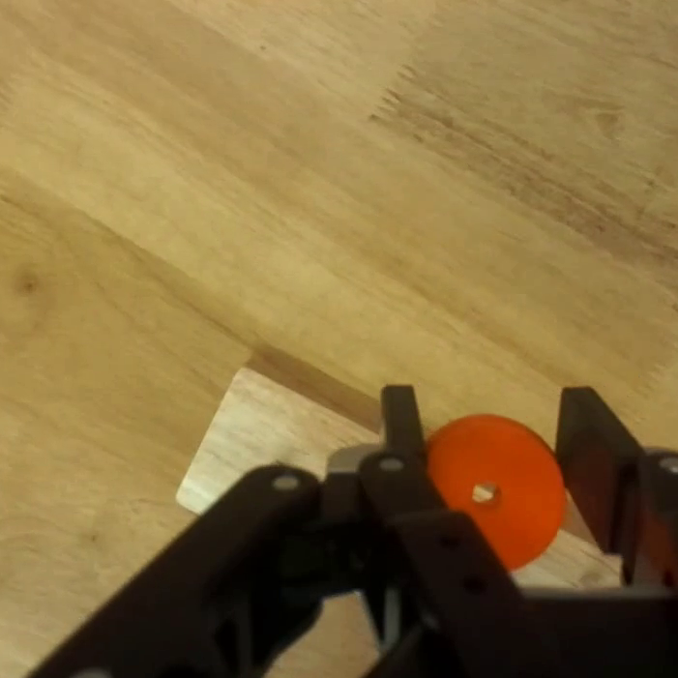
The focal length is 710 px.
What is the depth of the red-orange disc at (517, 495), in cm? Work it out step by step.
Real size ≈ 3.8 cm
Edges: (449, 422), (555, 537)
Size in the image = √((555 − 449)² + (537 − 422)²) = 156 px
Distance = focal length × real size / size in the image = 710 × 3.8 / 156 = 17.3 cm
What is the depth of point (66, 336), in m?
0.252
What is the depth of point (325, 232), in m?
0.247
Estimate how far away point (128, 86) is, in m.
0.244
